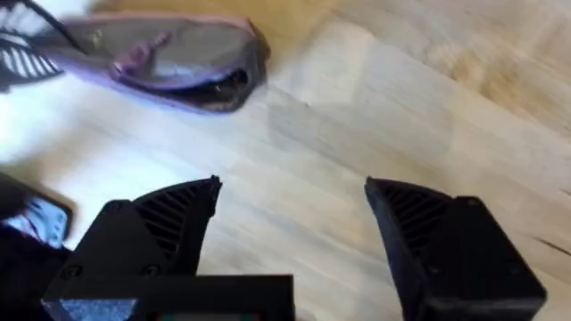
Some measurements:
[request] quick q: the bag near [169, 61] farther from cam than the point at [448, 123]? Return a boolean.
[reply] False
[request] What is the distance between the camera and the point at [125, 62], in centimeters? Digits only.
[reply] 27.8
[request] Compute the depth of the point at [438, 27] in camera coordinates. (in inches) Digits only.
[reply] 12.4
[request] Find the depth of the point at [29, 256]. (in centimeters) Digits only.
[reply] 49.7
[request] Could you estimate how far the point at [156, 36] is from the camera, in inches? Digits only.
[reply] 11.9
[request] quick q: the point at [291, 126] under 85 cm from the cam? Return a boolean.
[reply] True
